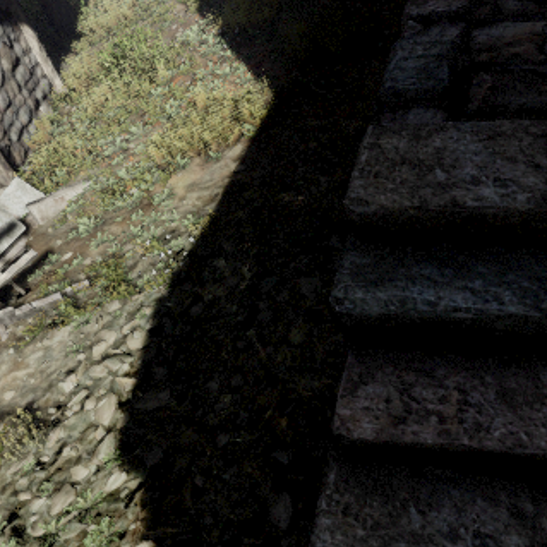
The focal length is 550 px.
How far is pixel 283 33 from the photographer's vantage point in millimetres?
7311

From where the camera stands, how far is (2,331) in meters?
5.55

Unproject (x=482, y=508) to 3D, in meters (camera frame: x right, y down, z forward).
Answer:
(1.08, 1.21, 2.57)

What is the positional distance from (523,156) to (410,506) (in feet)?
6.74

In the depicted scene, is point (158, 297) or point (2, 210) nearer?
point (158, 297)

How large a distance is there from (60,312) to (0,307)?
2.21 feet

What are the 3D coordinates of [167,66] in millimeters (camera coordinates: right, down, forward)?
(-1334, -2766, 8288)

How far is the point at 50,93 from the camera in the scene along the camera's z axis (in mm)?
8849

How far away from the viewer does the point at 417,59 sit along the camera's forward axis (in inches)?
161

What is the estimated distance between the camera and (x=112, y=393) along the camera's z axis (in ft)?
14.8

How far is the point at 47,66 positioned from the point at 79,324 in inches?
203

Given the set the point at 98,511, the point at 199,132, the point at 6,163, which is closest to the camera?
the point at 98,511

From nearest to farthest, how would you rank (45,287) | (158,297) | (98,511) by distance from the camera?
1. (98,511)
2. (158,297)
3. (45,287)

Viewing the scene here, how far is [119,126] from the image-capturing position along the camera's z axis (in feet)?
25.6

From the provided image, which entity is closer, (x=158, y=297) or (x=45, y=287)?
(x=158, y=297)

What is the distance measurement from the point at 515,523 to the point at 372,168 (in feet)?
6.95

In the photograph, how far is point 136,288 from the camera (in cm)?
529

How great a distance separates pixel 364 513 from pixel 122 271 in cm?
357

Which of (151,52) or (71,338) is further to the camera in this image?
(151,52)

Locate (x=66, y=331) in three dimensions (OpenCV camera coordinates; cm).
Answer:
(-178, 56, 529)

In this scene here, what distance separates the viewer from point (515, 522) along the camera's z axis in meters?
2.47

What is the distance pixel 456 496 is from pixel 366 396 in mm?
712

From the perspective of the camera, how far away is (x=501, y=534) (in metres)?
2.45
